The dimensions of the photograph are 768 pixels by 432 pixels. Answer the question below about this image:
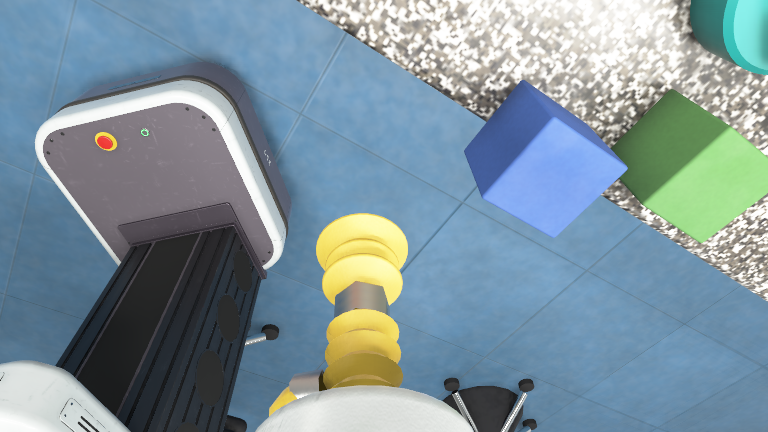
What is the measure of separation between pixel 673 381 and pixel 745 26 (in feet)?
7.623

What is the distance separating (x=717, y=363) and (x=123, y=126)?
2.548 meters

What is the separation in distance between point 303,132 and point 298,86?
13.9 centimetres

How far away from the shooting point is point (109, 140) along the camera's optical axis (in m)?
1.061

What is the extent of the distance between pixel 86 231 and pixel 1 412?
3.686 ft

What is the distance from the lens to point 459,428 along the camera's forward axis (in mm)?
70

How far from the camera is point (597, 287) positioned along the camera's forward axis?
1.784 metres

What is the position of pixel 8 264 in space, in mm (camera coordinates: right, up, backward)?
(-1312, -170, -1596)

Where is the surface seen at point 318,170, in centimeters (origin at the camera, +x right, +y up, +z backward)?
(-20.5, 14.2, -142.8)

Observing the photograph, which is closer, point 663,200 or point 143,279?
point 663,200

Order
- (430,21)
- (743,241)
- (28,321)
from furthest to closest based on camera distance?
(28,321), (743,241), (430,21)

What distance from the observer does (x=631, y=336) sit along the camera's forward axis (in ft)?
6.462

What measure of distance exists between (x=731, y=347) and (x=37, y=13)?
110.35 inches

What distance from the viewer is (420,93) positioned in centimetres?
129.5

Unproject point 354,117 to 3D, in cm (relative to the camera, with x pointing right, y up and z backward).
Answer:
(-8.6, 28.7, -132.9)

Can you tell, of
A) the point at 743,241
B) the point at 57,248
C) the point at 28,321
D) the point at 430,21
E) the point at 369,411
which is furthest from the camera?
the point at 28,321

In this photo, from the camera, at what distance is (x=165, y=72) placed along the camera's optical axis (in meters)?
1.162

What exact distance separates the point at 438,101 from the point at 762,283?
89.0 centimetres

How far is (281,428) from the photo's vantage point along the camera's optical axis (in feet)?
0.219

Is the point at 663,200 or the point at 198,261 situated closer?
the point at 663,200

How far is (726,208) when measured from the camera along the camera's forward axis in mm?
416

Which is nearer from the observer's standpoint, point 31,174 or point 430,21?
point 430,21

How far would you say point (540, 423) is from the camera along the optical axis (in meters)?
2.352
